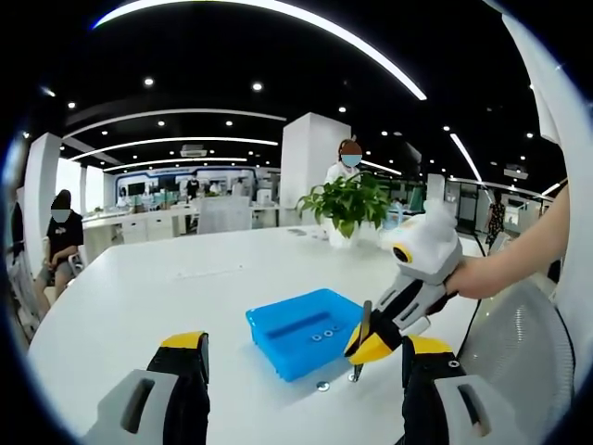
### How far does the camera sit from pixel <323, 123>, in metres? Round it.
About 3.1 meters

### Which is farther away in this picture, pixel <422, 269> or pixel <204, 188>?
Pixel <204, 188>

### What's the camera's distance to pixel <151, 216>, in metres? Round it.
About 1.9 meters

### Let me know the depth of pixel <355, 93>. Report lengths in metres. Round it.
About 2.4 meters

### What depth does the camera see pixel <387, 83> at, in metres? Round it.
About 1.9 meters

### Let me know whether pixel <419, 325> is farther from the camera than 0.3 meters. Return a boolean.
False

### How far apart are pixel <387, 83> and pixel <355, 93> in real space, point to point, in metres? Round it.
About 0.6 meters

